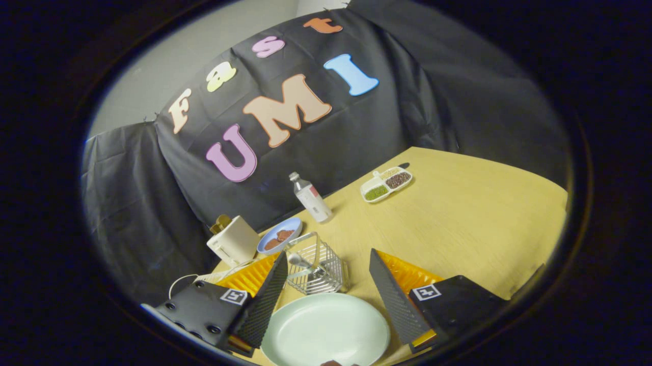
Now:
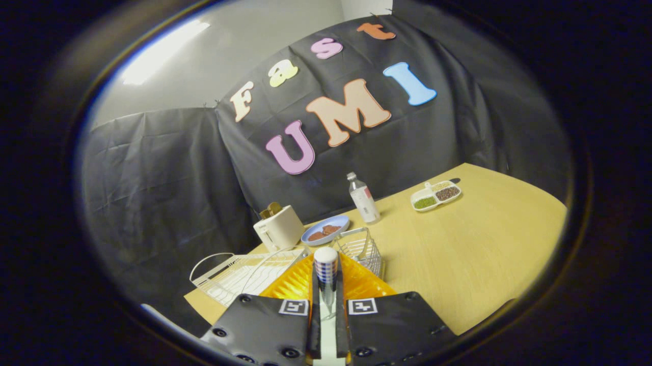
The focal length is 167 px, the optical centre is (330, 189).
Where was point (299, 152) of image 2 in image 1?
[240, 157]
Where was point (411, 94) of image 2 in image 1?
[352, 84]
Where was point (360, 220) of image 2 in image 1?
[312, 221]
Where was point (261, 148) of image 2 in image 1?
[202, 159]
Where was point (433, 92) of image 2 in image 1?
[375, 81]
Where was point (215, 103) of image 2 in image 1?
[154, 116]
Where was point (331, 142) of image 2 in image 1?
[271, 143]
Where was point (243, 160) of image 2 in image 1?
[187, 173]
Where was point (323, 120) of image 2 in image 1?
[261, 120]
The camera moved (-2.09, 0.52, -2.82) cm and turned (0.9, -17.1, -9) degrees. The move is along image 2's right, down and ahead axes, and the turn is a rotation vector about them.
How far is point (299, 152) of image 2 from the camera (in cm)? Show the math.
Match in image 1: (240, 157)
Lens distortion: too large to triangulate
Depth ~ 94.0 cm
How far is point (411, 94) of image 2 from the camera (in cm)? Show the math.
Match in image 1: (352, 84)
Lens distortion: too large to triangulate
Depth ~ 61.5 cm
